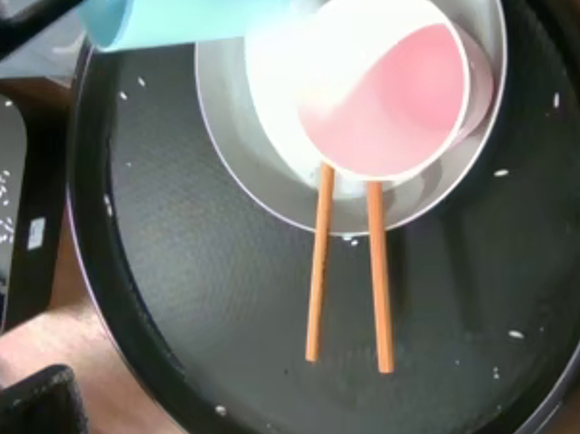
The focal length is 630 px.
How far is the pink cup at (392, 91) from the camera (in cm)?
25.5
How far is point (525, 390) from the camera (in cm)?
32.2
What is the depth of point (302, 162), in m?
0.368
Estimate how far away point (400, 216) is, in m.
0.327
